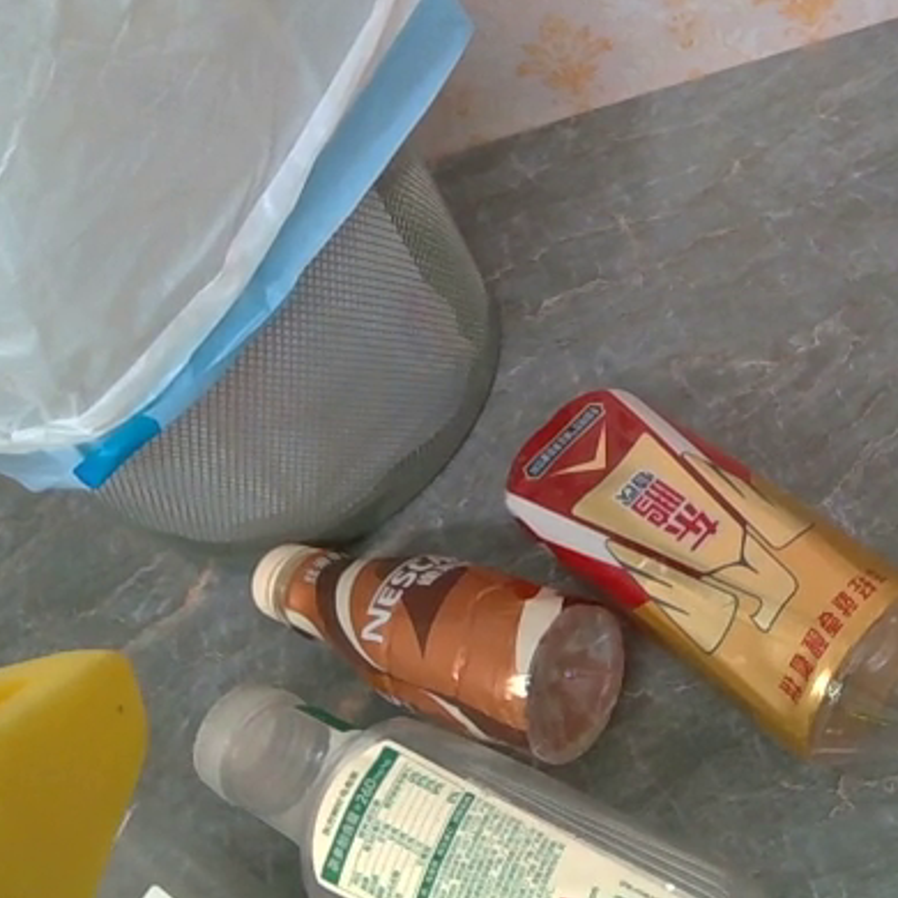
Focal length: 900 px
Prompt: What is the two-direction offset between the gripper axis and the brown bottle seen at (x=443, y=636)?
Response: The in-plane displacement from the gripper axis to the brown bottle seen at (x=443, y=636) amounts to 4.7 cm left and 14.1 cm down.

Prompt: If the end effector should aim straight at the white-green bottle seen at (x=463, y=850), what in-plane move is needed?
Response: Adjust 3.5 cm left and 16.3 cm down.

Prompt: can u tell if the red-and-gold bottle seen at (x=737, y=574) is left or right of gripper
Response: From what I can see, right.

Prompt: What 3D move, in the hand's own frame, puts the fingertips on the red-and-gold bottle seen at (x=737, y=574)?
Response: It's 4.6 cm right, 10.8 cm down and 14.9 cm forward in the gripper's frame.

